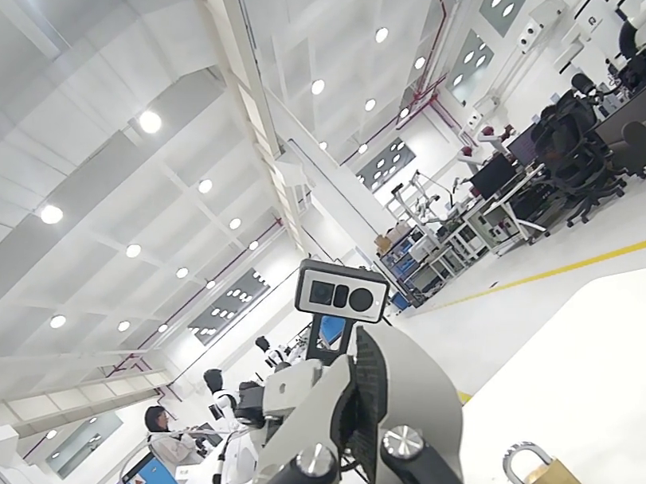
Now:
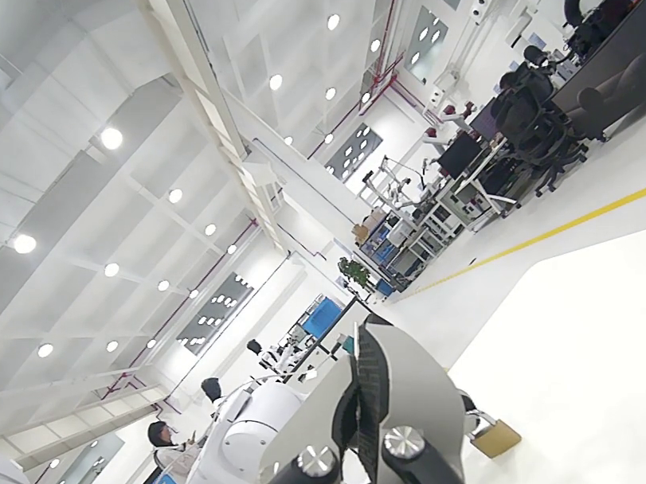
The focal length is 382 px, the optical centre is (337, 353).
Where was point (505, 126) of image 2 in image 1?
[544, 151]
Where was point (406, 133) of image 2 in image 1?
[440, 152]
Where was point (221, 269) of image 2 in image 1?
[240, 263]
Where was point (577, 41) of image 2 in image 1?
[628, 73]
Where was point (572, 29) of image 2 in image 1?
[624, 61]
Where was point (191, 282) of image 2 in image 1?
[209, 272]
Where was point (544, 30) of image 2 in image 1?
[593, 61]
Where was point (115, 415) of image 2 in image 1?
[117, 394]
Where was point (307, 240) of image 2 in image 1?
[328, 245]
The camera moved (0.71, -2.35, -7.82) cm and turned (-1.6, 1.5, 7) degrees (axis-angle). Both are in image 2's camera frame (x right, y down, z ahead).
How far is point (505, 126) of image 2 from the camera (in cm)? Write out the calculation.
Match in image 1: (544, 151)
Lens distortion: too large to triangulate
Depth by eye ≈ 375.8 cm
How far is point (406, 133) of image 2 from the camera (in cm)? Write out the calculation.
Match in image 1: (440, 152)
Lens distortion: small
Corrected for the turn = (440, 152) rotated by (1.6, -1.5, -7) degrees = (405, 129)
Disparity in y = 129 - 133 = -4 px, too small to triangulate
Depth by eye ≈ 639.0 cm
